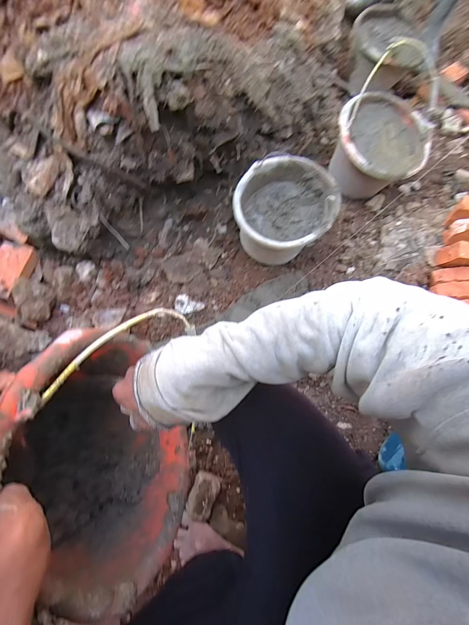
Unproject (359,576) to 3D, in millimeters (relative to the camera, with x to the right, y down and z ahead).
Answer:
(94, 200, 212)

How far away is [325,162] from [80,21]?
2.544 feet

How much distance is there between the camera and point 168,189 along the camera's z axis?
2.637ft

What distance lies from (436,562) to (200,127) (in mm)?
777

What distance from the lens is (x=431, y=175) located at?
1.02m

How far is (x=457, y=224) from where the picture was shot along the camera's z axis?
2.232 feet

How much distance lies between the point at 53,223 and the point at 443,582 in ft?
2.97

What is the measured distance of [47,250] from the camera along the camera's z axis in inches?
33.18

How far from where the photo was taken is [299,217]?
786 mm

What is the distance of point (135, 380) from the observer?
30.2 centimetres

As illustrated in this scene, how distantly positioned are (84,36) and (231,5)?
0.40 meters

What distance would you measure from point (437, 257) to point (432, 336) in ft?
1.97

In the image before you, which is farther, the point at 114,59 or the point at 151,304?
the point at 151,304

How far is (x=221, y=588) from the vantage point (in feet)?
1.33

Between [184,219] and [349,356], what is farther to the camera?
[184,219]

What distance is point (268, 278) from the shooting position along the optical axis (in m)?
0.85

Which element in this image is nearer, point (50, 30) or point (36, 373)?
point (36, 373)

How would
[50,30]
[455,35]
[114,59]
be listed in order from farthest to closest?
1. [455,35]
2. [50,30]
3. [114,59]

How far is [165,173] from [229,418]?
609 mm

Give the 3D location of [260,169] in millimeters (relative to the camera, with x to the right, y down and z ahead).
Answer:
(65, -366, 719)

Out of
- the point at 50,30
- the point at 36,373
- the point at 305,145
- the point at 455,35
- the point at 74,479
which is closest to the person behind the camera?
the point at 36,373

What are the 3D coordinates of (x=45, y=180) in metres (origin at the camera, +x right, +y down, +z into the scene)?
(-0.474, -0.331, 0.706)

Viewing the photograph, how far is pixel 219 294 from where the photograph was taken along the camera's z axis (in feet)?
2.76
